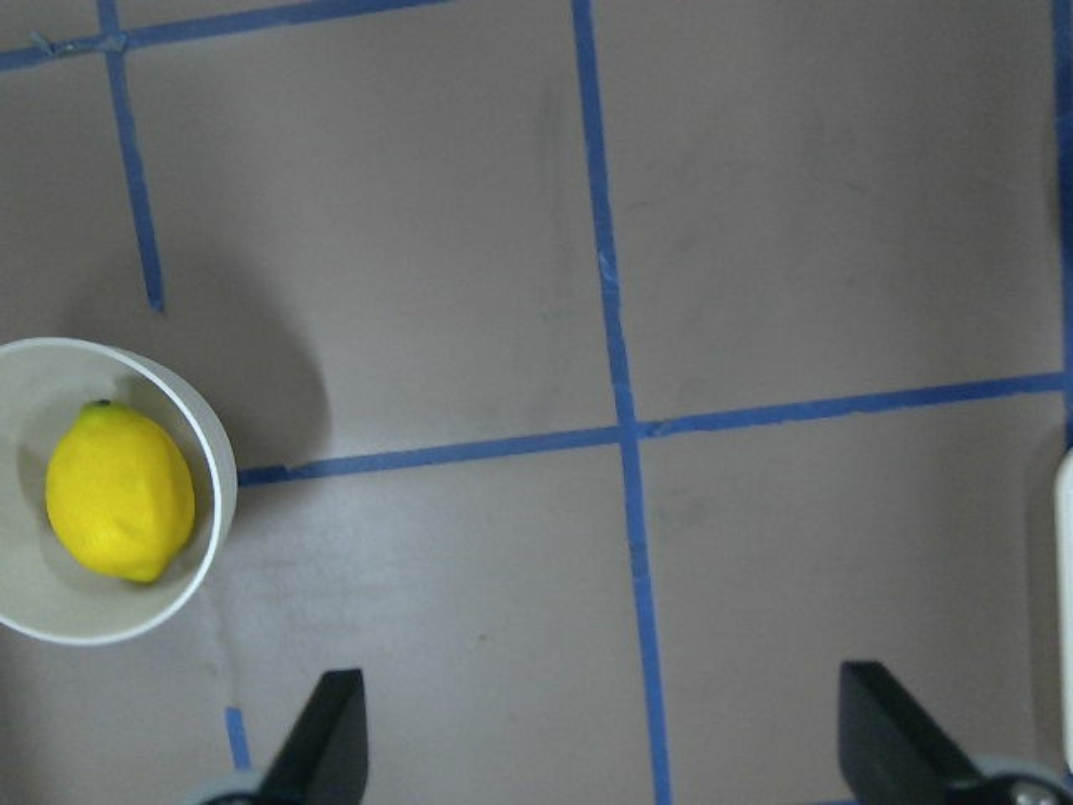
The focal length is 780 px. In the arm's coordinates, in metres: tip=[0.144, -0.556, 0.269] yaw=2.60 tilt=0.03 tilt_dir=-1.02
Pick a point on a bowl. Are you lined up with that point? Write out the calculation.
Bowl: at (54, 599)
Going straight down, the gripper lands at: (580, 466)
Error right in the picture ≈ -0.275 m
Error up in the picture ≈ -0.059 m
Picture right, in the arm's axes = (cos(yaw), sin(yaw)) = (cos(2.60), sin(2.60)) = (-0.857, 0.516)
Picture up, in the arm's axes = (-sin(yaw), cos(yaw)) = (-0.516, -0.857)
Move = error right × picture right + error up × picture up = -0.275 × (-0.857, 0.516) + (-0.059) × (-0.516, -0.857) = (0.266, -0.091) m
New position = tip + move = (0.144, -0.556) + (0.266, -0.091) = (0.410, -0.647) m
Distance to move = √(0.266² + (-0.091)²) = 0.281 m
Lined up (within 0.02 m)? 0.281 ≥ 0.02, so no
